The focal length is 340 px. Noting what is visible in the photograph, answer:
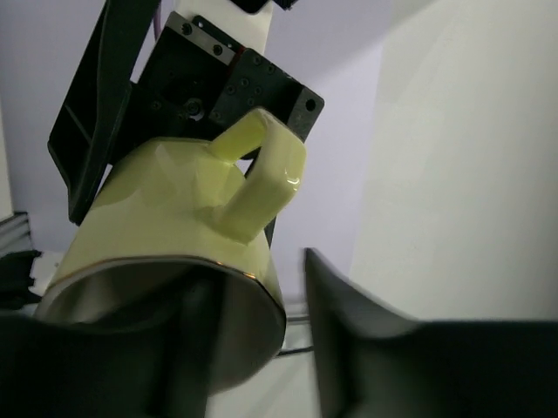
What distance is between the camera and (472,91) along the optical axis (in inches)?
39.31

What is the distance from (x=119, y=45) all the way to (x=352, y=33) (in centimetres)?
84.2

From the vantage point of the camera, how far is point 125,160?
0.158 metres

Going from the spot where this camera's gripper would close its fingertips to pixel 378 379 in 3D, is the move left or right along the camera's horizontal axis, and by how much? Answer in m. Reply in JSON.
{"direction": "right", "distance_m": 0.020}

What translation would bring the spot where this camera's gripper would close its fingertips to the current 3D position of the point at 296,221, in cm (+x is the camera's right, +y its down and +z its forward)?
(6.1, 1.2, 83.3)

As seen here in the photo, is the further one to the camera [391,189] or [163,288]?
[391,189]

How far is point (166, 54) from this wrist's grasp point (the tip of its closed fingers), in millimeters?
135

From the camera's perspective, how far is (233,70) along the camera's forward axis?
0.204m

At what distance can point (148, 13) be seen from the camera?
0.162 meters

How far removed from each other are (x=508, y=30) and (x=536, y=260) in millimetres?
831

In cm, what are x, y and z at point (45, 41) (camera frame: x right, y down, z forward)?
(-49.0, -35.9, 71.3)

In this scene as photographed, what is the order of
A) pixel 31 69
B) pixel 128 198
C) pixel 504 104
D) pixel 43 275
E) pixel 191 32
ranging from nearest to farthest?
pixel 128 198 → pixel 191 32 → pixel 43 275 → pixel 31 69 → pixel 504 104

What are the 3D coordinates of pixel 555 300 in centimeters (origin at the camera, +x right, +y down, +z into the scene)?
(112.4, 35.9, 136.4)

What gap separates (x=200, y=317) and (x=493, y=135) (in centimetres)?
122.5

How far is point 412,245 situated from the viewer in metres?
1.126

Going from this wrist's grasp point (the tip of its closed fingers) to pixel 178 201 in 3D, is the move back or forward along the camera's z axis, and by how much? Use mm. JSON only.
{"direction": "back", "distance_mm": 31}

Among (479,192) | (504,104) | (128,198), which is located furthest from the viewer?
(479,192)

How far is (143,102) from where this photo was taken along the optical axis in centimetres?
19.5

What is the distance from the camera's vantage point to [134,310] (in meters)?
0.079

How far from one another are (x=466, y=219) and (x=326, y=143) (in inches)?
23.07

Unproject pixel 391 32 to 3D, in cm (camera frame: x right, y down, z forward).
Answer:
(29.8, -47.0, 89.0)

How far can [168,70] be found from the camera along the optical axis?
0.665ft

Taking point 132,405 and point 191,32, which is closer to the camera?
point 132,405

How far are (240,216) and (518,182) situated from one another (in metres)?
1.320

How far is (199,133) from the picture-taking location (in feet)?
0.725

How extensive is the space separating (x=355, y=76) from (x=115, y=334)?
95.5cm

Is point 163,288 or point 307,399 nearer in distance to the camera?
point 163,288
